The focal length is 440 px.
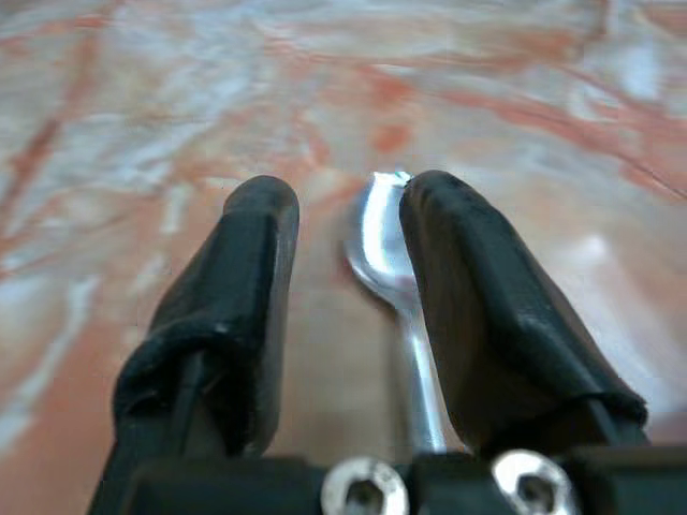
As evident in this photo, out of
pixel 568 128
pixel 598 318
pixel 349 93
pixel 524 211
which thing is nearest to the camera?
pixel 598 318

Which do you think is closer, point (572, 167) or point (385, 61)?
point (572, 167)

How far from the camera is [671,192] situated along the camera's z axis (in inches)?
7.30

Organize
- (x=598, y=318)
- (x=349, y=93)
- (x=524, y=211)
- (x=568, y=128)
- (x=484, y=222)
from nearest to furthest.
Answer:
(x=484, y=222) < (x=598, y=318) < (x=524, y=211) < (x=568, y=128) < (x=349, y=93)

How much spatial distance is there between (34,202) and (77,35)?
0.870 feet

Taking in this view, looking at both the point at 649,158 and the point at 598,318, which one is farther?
the point at 649,158

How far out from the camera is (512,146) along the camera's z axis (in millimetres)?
219

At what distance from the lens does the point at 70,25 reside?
0.43 metres

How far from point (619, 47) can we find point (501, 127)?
0.12 metres

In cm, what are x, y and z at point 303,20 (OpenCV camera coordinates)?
(-3.4, -19.6, 37.0)

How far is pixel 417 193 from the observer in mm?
96

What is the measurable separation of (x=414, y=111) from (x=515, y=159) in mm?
69

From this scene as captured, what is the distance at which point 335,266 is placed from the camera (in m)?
0.18

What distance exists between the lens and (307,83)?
289 mm

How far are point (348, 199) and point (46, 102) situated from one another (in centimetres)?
25.6

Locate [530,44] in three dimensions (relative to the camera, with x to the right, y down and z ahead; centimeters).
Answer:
(12.7, -14.0, 29.5)

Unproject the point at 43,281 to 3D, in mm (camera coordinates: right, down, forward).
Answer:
(-130, 13, 188)

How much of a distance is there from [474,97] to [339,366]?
18.6 centimetres

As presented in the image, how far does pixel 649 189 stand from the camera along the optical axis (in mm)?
188

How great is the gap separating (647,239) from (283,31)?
0.31m

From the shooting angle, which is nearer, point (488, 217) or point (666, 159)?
point (488, 217)

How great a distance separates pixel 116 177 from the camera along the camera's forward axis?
0.24m

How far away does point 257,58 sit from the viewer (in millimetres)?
325
